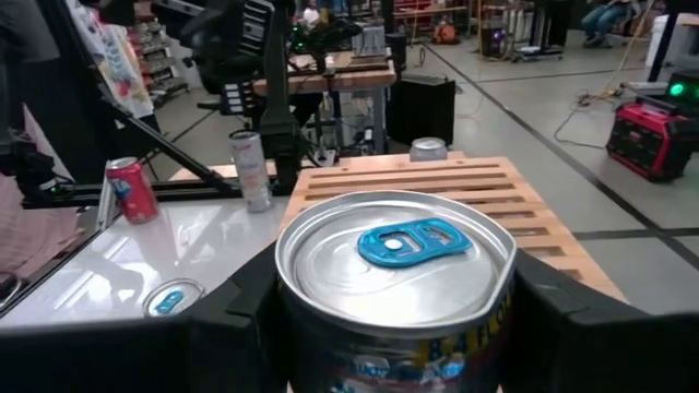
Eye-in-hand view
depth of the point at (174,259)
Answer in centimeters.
56.1

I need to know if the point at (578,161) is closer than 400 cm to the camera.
yes

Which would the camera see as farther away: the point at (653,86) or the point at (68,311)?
point at (653,86)

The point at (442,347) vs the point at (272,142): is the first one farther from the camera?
no

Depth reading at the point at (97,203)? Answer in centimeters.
73.5

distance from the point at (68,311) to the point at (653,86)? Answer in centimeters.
290.9

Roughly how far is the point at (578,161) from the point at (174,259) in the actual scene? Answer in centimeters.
202.5

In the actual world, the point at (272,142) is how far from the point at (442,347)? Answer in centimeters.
61.6

